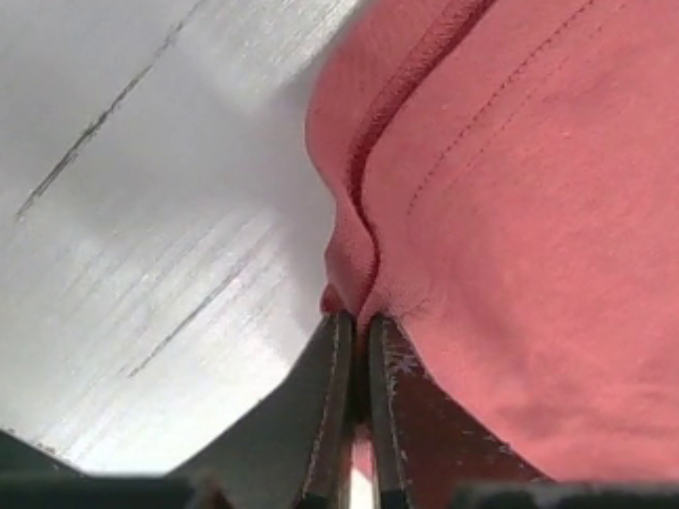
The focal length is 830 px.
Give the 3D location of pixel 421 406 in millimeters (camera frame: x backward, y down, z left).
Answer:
(-96, 18, -10)

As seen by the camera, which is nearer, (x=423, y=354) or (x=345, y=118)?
(x=345, y=118)

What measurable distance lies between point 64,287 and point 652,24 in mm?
128

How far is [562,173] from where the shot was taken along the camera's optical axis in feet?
0.544

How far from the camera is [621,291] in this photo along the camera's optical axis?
0.181 metres

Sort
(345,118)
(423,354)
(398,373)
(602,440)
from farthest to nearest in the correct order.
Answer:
(602,440)
(423,354)
(345,118)
(398,373)

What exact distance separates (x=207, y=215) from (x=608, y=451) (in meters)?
0.114

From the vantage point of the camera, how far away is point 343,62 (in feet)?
0.498

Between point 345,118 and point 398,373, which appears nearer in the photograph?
point 398,373

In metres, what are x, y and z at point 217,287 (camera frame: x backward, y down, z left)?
(-0.172, 0.007, 0.025)

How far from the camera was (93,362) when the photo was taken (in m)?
0.176

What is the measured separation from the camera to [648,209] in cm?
17.4

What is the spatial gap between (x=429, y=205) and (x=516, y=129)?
0.074ft

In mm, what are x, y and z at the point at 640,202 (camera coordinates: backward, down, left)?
(-173, -11, -65)

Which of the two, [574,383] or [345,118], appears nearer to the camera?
[345,118]

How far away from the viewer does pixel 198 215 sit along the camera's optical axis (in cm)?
16.4

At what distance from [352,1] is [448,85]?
0.024 m

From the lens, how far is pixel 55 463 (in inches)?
7.30

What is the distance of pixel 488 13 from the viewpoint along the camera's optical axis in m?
0.149

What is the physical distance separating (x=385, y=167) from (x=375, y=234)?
0.013 m

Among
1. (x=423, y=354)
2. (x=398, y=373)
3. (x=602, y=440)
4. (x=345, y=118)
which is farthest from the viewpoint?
(x=602, y=440)

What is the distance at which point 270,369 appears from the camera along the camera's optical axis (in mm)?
184
